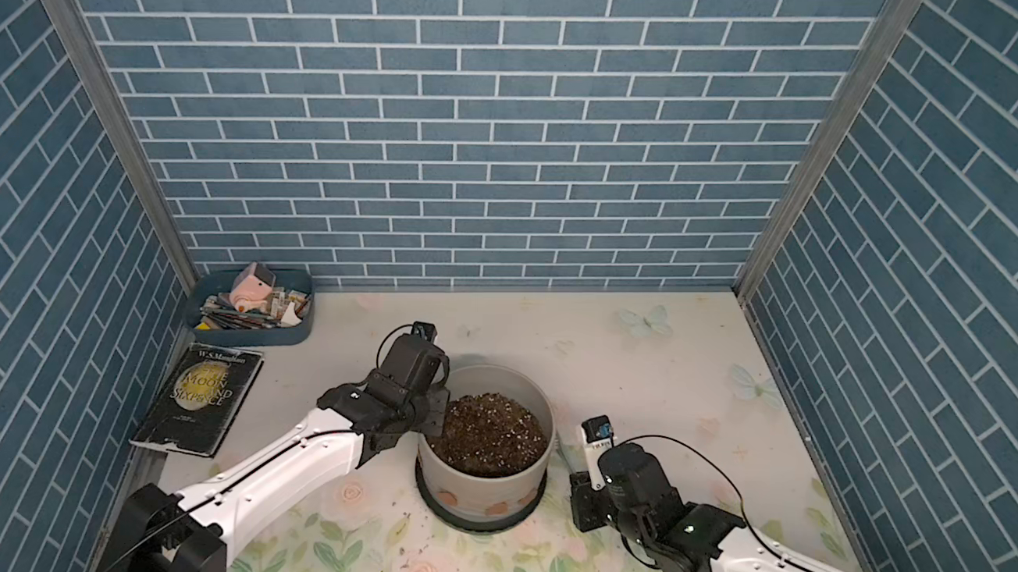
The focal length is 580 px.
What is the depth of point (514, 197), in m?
1.087
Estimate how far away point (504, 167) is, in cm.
104.2
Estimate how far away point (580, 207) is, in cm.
111.0
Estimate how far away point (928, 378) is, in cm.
79.4
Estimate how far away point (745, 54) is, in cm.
89.2
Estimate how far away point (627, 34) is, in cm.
86.4
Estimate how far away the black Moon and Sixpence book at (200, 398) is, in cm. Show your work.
True span: about 21.9 cm
Edge pixels: (169, 449), (230, 346)
Span in the image = sqrt((230 - 169)^2 + (449 - 346)^2) = 120 px
Depth = focal length * true span / span in the image = 580 * 21.9 / 120 = 105.8 cm
